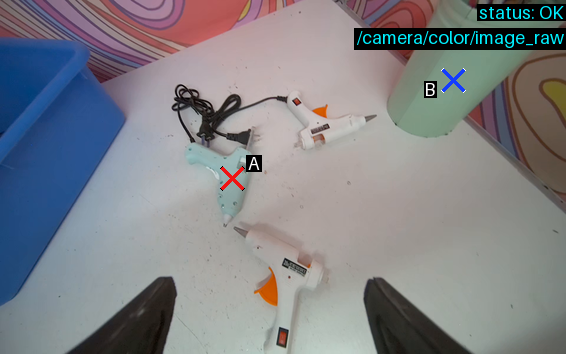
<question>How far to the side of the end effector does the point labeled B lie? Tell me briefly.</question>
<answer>Probably 8.1 inches right.</answer>
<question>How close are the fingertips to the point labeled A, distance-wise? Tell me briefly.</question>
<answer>My estimate: 8.6 inches.</answer>
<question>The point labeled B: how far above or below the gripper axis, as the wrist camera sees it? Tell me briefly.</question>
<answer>Just 3.1 inches up.</answer>
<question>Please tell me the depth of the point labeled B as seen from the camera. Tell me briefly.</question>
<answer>8.9 inches or so.</answer>
